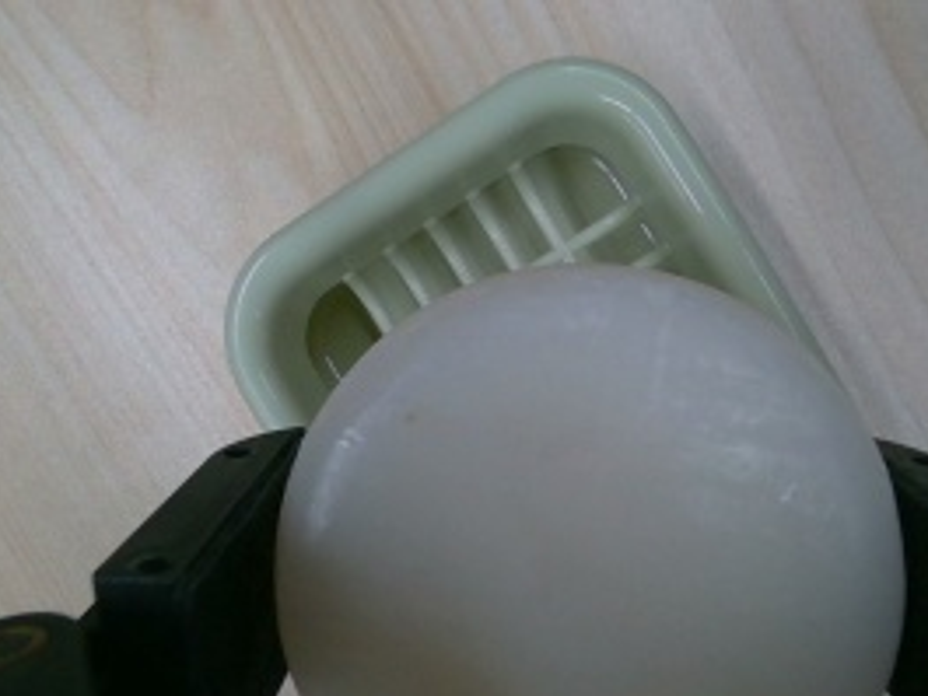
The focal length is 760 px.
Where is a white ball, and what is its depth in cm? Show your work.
Position in the image: (593, 589)
Opposite edges: (278, 552), (898, 552)
Apparent size = 898 − 278 = 620 px
Real size ≈ 6.4 cm
Depth = focal length × real size / apparent size = 760 × 6.4 / 620 = 7.8 cm
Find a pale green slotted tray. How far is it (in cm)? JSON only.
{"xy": [558, 176], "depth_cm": 13.9}
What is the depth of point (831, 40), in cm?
14.4
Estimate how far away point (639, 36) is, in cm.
14.7
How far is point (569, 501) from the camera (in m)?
0.072
